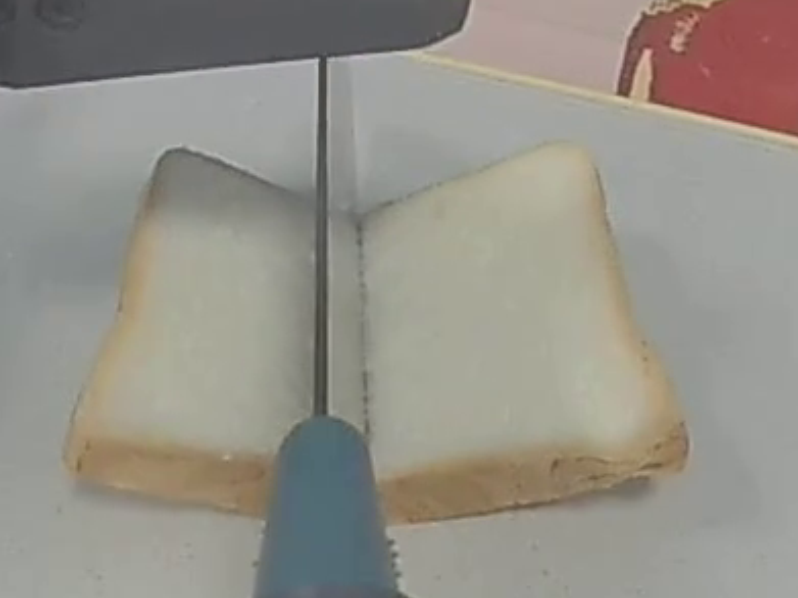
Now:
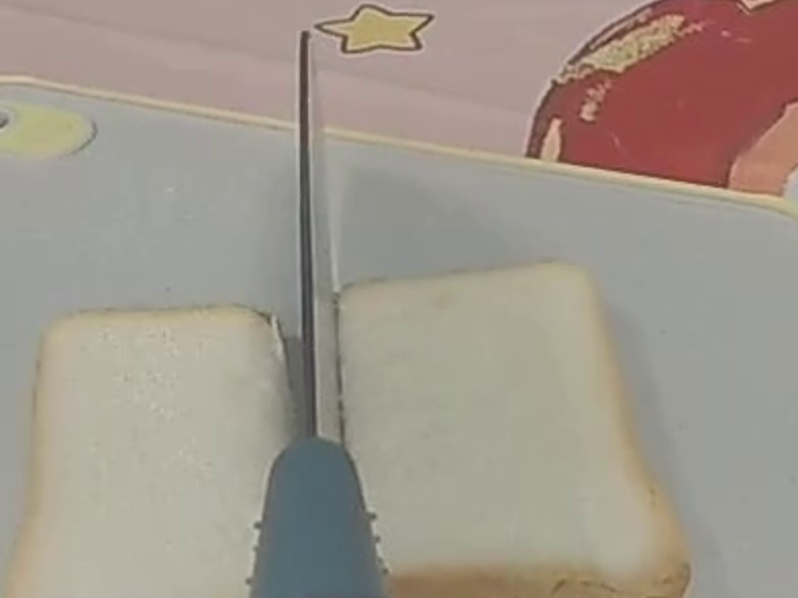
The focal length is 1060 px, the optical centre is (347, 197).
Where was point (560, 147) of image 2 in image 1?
[651, 76]
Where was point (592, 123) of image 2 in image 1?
[681, 54]
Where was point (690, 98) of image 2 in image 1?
[774, 35]
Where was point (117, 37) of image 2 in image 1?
out of view
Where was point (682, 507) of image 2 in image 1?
[777, 404]
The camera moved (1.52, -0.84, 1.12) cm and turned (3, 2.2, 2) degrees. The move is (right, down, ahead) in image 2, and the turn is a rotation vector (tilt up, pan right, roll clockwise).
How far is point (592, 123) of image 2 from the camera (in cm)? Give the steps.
Match in image 1: (681, 54)
Lens distortion: too large to triangulate
Depth by eye ≈ 28.9 cm
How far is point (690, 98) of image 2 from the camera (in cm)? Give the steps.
Match in image 1: (774, 35)
Lens distortion: too large to triangulate
Depth by eye ≈ 30.0 cm
